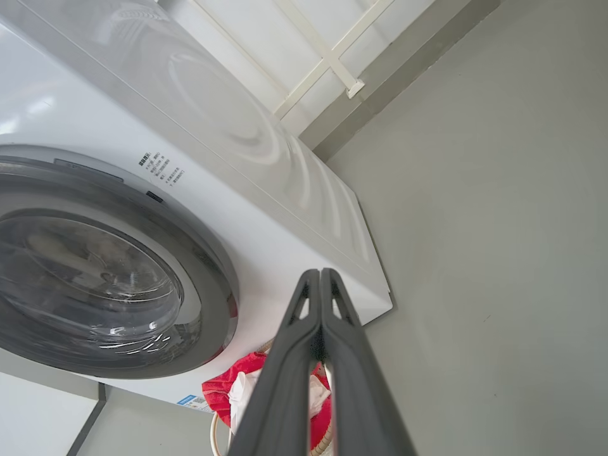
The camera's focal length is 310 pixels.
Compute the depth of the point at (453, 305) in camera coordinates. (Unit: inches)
21.2
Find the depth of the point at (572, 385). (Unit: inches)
13.9
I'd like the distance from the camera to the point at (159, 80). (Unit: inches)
18.4
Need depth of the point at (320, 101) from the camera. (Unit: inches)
55.1
